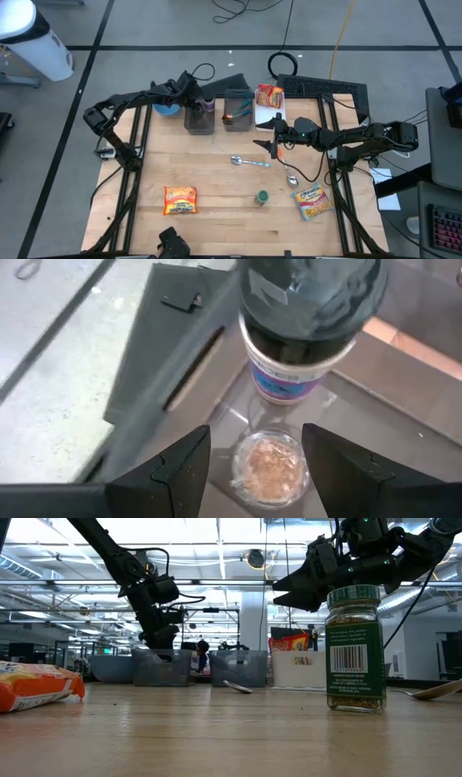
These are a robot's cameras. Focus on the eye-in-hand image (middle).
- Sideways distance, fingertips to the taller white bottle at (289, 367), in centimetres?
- About 1.1 cm to the right.
